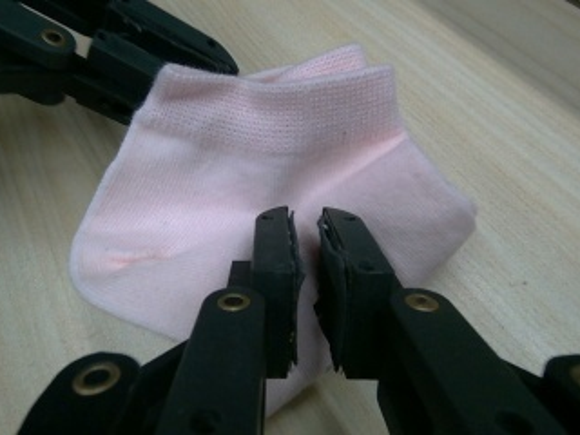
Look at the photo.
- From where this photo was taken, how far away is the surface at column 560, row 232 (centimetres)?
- 12.1cm
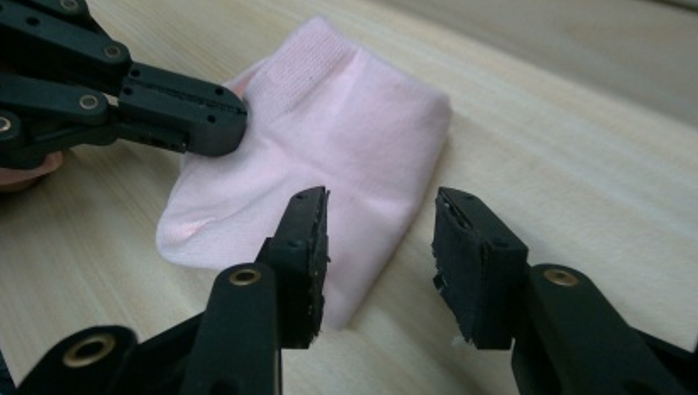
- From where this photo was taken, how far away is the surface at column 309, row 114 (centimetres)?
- 13.0cm
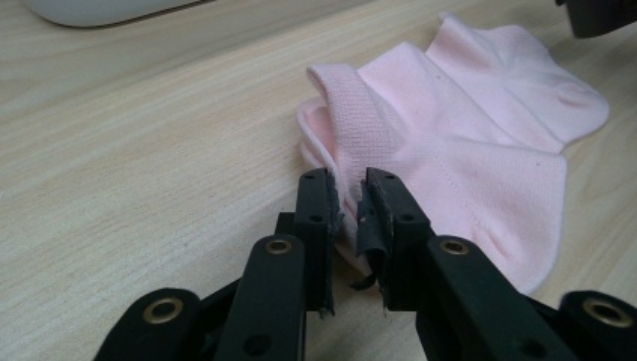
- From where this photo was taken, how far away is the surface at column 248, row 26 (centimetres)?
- 17.2cm
